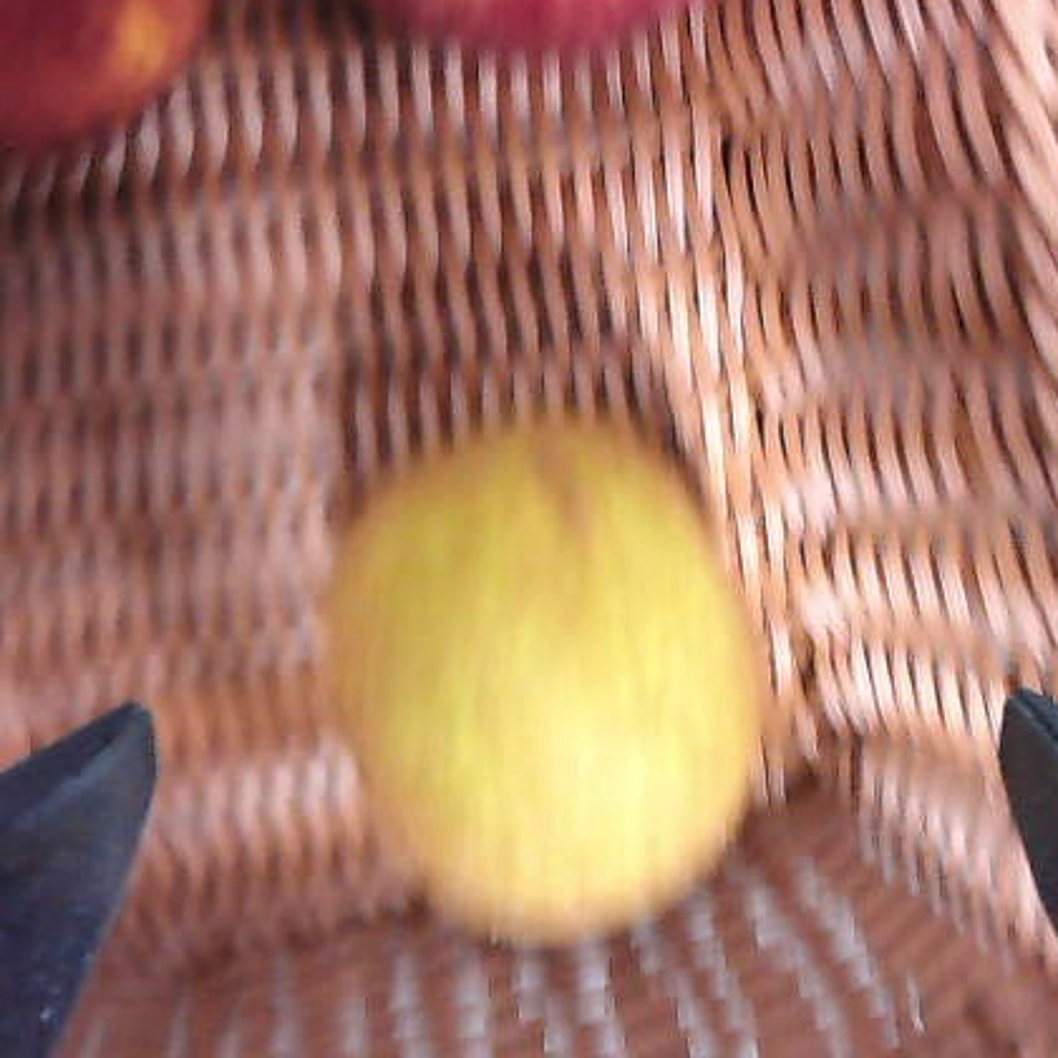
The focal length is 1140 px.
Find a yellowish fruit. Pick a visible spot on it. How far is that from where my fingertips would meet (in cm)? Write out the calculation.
Where the fingertips would meet: at (592, 730), depth ≈ 12.3 cm
Yellowish fruit: at (545, 683), depth ≈ 14.6 cm
Forward = object depth - fingertip depth = 14.6 - 12.3 = 2.3 cm
Right of the fingertips ≈ -0.6 cm
Down from the fingertips ≈ 0.0 cm
Distance = √(forward² + right² + down²) = √(2.3² + (-0.6)² + 0.0²) = 2.4 cm
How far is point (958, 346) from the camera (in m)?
0.16
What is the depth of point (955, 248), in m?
0.15
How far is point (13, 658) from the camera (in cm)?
18.0
